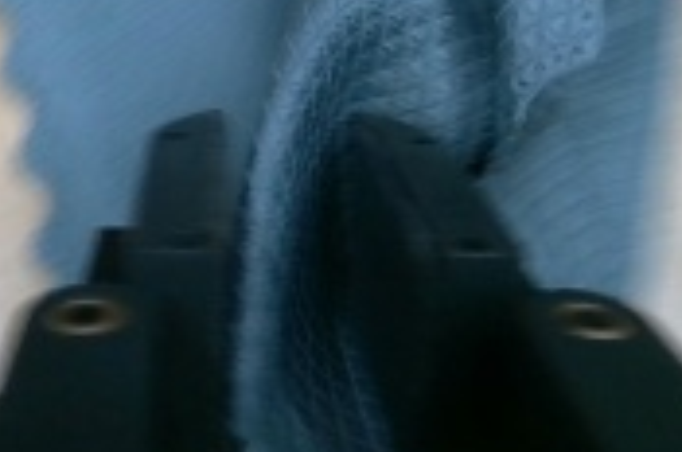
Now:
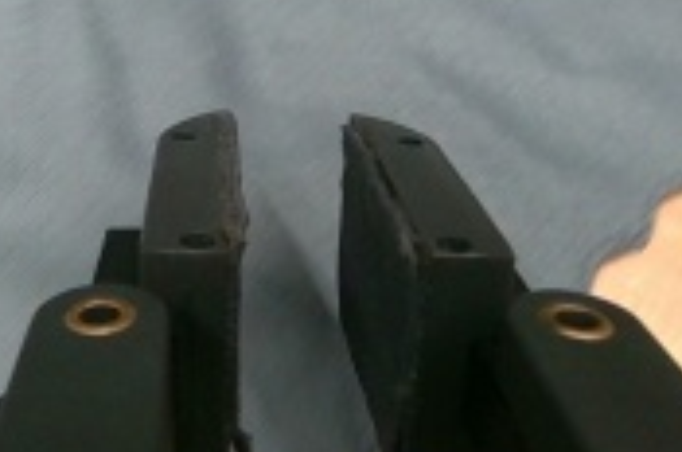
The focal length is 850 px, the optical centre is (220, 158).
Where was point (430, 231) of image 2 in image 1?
on the gripper
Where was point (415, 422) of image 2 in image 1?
on the gripper
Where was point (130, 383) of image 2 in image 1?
on the gripper
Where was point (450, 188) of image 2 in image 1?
on the gripper
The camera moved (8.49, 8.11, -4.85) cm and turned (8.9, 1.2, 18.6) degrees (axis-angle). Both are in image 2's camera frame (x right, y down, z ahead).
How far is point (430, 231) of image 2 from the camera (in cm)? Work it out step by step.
Same point in image 1: it moves with the camera, so can't triangulate
Depth ≈ 7.6 cm
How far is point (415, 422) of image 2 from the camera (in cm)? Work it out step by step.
Same point in image 1: it moves with the camera, so can't triangulate
Depth ≈ 7.7 cm
